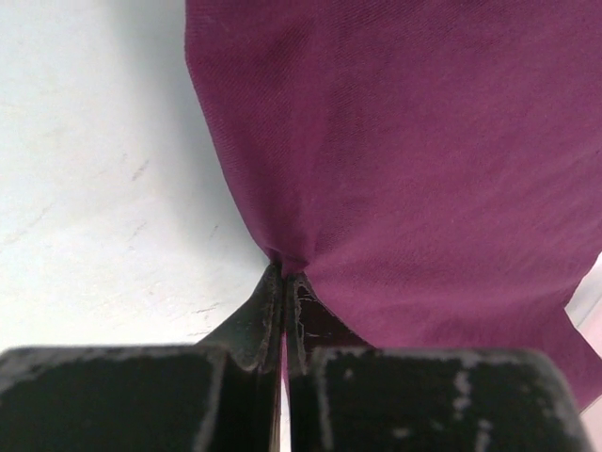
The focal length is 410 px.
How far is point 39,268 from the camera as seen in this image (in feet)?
0.324

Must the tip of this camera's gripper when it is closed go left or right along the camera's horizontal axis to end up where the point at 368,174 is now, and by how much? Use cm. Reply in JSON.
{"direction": "right", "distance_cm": 2.8}

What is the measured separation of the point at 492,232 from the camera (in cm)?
20.3

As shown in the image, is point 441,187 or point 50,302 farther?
point 441,187

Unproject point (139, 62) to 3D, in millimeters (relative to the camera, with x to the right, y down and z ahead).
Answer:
(-33, -34, 82)

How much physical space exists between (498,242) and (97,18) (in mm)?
203

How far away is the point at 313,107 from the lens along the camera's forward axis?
11.2 centimetres

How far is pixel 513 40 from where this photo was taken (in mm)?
134

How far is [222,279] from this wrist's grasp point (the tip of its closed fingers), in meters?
0.025

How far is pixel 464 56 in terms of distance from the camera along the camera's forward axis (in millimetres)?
128

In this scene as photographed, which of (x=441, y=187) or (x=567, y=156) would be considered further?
(x=567, y=156)

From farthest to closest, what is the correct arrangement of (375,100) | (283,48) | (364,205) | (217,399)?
(364,205) → (375,100) → (283,48) → (217,399)

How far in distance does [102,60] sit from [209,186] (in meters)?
0.041

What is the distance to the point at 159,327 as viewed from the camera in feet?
0.440

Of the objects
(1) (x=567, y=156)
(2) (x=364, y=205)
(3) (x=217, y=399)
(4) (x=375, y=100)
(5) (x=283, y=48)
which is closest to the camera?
(3) (x=217, y=399)

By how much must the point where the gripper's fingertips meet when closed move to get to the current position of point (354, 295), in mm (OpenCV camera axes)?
(28, 11, 20)

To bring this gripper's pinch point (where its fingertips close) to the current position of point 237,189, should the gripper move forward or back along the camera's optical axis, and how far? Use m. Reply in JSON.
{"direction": "back", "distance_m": 0.037}

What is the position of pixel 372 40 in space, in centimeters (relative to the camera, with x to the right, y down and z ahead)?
(1.9, -5.0, 10.9)

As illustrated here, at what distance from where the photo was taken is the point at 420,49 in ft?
0.388

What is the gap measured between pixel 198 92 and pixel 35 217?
47 millimetres

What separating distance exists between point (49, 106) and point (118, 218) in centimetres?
3.2

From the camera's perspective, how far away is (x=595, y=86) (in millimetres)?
173

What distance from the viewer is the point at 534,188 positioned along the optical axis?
199mm

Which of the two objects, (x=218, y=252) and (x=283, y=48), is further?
(x=218, y=252)

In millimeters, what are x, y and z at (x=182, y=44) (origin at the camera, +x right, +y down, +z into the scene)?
(-25, -38, 84)

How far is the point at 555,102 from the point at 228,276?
0.488ft

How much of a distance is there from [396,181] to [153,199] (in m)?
0.084
